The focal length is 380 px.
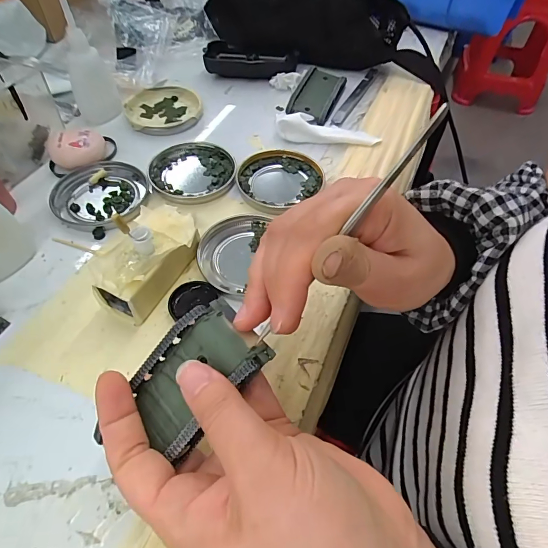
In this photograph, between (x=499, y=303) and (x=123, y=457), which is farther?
(x=499, y=303)

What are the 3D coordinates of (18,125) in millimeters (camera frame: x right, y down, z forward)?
(-229, -133, 336)

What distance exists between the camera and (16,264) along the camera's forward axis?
0.282 metres

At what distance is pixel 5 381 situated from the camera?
0.233 meters

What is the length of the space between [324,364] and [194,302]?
0.333 ft

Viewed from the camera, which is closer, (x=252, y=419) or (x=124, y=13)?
(x=252, y=419)

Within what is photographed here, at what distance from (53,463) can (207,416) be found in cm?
12.4

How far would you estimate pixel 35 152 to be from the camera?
0.350 meters

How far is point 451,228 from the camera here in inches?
9.13

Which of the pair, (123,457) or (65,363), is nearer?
(123,457)

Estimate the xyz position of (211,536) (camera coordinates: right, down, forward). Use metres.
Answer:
(-0.021, 0.090, 0.129)

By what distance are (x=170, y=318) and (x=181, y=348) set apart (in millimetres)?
81

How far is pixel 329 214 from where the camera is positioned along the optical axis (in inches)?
6.36

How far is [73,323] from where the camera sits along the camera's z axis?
0.259 metres

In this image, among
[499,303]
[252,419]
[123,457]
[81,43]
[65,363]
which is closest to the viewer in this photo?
[252,419]

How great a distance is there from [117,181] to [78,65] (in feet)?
0.402

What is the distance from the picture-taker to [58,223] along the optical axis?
1.018 feet

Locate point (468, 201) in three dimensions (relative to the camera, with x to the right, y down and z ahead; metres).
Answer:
(0.112, -0.042, 0.217)

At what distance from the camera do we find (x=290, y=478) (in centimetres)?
12.2

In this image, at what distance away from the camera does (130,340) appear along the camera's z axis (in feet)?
0.832

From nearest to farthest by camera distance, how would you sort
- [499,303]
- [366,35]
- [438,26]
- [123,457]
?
[123,457] → [499,303] → [366,35] → [438,26]

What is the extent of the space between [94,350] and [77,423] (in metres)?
0.047

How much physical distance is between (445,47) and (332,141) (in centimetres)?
29.9
